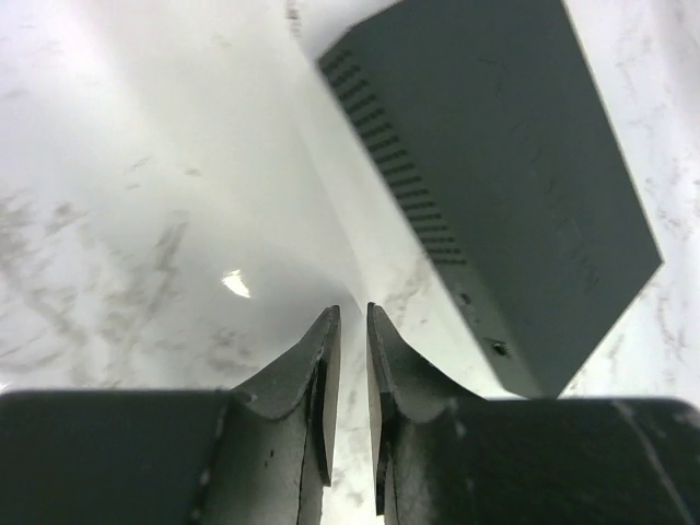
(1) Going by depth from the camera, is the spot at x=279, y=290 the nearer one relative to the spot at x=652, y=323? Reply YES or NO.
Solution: YES.
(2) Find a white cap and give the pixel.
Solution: I can't tell, because I don't see any white cap.
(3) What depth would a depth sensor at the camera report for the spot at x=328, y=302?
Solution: 153 mm.
